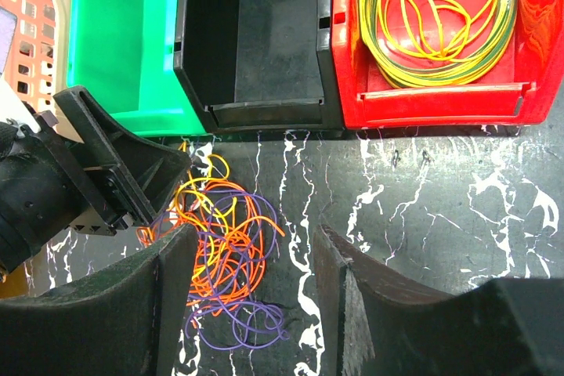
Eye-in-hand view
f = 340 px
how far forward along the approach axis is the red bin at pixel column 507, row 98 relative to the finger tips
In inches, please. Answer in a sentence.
The approach-axis offset between the TCP and the red bin at pixel column 507, row 98 is 3.4 inches.

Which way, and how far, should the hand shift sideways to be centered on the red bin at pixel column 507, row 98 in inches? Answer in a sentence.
Centering the tool tip on the red bin at pixel column 507, row 98 calls for a sideways translation of 5.9 inches to the right.

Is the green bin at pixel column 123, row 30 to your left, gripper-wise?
Yes

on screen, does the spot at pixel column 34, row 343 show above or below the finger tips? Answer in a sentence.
The spot at pixel column 34, row 343 appears below the finger tips in the camera image.

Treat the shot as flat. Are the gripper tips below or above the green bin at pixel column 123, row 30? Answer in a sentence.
The gripper tips appear below the green bin at pixel column 123, row 30 in the shot.

